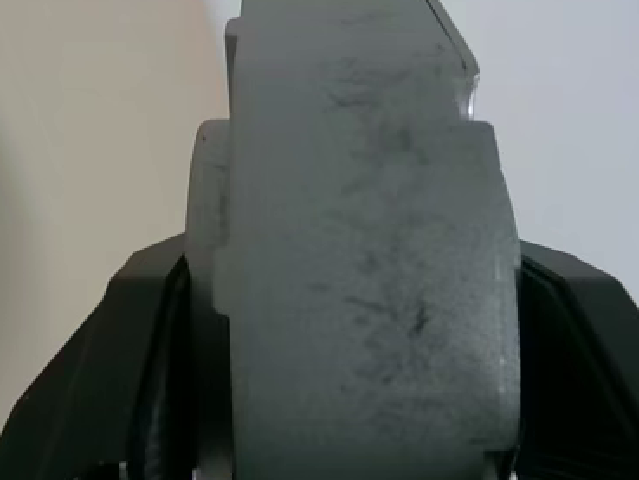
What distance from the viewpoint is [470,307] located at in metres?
0.067

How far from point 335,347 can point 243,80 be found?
33 millimetres

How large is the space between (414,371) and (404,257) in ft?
0.036

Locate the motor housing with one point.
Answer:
(205, 300)

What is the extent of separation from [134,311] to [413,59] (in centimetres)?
4.4

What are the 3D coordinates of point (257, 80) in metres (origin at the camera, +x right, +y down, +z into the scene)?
(-0.007, -0.019, 0.078)

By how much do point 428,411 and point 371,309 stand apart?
11 millimetres

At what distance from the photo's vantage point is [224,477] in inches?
3.17

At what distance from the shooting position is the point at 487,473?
0.066 m

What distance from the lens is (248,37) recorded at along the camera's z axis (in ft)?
0.287

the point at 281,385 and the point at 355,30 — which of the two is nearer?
the point at 281,385

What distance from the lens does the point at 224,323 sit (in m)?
0.076

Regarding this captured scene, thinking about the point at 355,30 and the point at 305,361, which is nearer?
the point at 305,361

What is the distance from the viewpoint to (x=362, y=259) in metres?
0.068

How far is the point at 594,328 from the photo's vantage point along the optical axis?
69mm

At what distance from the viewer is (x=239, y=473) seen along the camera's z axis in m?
0.066

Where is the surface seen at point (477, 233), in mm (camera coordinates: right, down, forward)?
(16, -1, 70)
